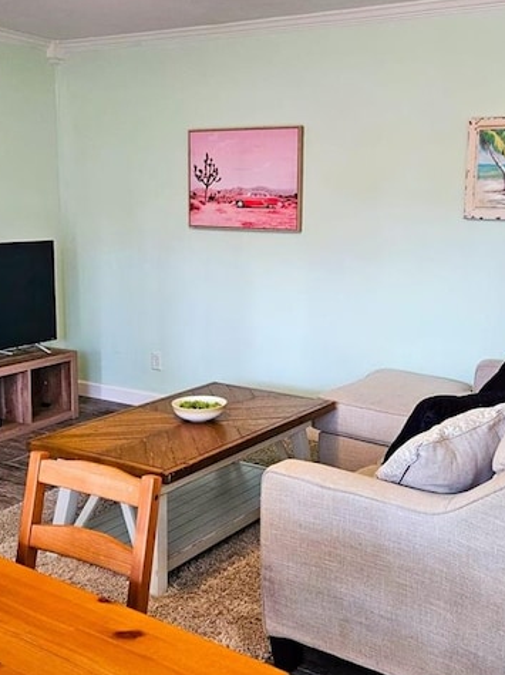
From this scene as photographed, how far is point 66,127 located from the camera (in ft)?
18.1

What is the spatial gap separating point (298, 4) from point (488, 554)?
3207 mm

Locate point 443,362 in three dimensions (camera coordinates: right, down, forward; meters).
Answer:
(1.06, 0.14, 4.23)

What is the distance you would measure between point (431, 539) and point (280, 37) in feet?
11.1

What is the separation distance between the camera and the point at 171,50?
4.93 meters

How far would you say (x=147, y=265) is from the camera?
5.31 m

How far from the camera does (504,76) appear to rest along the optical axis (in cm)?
385

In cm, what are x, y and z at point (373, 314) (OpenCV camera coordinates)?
(70, -14, 442)

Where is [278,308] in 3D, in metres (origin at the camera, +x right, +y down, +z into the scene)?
(0.16, -0.18, 4.79)

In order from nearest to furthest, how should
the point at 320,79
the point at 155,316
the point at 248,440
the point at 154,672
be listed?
the point at 154,672
the point at 248,440
the point at 320,79
the point at 155,316

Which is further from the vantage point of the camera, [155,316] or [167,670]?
[155,316]

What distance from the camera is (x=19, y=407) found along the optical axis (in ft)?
16.0

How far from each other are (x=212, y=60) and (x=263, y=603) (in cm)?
351

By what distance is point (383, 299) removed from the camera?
4.37m

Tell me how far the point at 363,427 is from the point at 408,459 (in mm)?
1437

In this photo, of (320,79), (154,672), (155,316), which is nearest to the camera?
(154,672)

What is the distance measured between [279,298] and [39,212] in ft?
6.36

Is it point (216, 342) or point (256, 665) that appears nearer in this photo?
point (256, 665)

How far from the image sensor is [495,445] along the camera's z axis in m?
2.23

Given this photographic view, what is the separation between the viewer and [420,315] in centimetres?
426

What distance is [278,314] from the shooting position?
15.7ft

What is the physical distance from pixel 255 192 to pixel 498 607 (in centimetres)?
327
